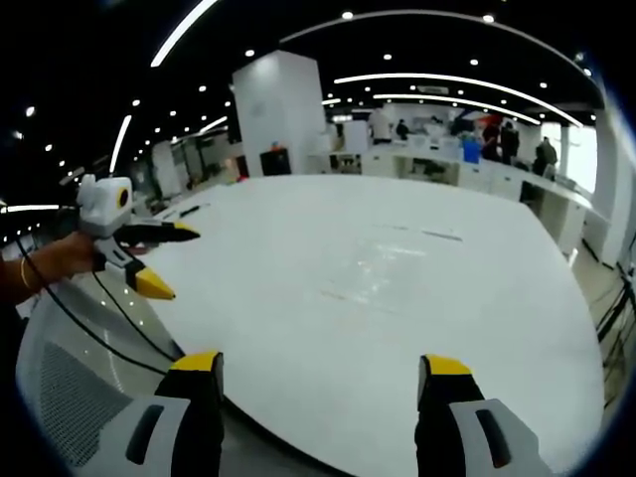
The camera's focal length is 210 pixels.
<question>Estimate the true distance between point (309, 187) and point (403, 95). (in meters) No need to be exact.</question>
<answer>~4.5 metres</answer>
<question>Distance, point (466, 151) to point (356, 117)? (in meters) No need to be exact.</question>
<answer>roughly 2.5 metres</answer>
<question>Which one is deeper in the image, point (403, 95) or point (215, 364)?</question>
<answer>Point (403, 95), by depth.</answer>
<question>Find the distance between point (351, 149) and the camera. (in meters) No need to be exact.</question>
<answer>2.2 metres from the camera.</answer>
<question>Point (466, 151) — depth? (in meters) No need to be exact.</question>
<answer>About 1.7 metres.</answer>
<question>I want to know how far point (309, 187) is from the camera. (in meters) No need to be exact.</question>
<answer>1.1 metres from the camera.</answer>
<question>How far away does point (356, 117) sit from the point where this was shot? (in meters) No need to be exact.</question>
<answer>About 3.5 metres from the camera.</answer>
<question>How far is point (215, 364) from point (351, 149)? (in meters) No need to be exact.</question>
<answer>The distance is about 2.5 metres.</answer>
